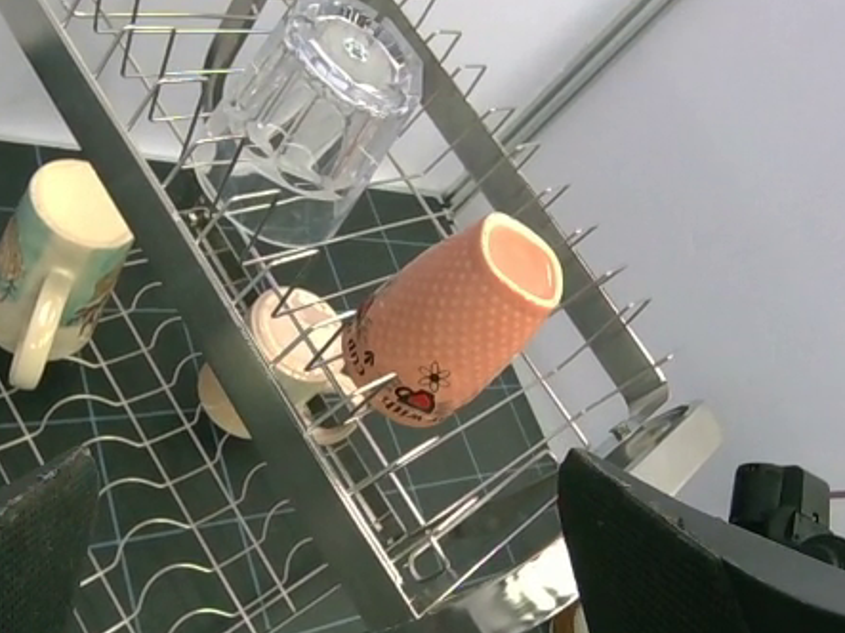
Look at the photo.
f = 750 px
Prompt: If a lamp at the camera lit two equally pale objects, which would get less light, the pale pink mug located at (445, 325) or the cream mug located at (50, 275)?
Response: the cream mug

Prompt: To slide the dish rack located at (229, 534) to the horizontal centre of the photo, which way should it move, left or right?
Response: right

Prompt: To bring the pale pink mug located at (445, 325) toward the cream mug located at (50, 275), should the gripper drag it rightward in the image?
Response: no

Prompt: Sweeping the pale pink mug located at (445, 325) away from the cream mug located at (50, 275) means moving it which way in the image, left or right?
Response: right

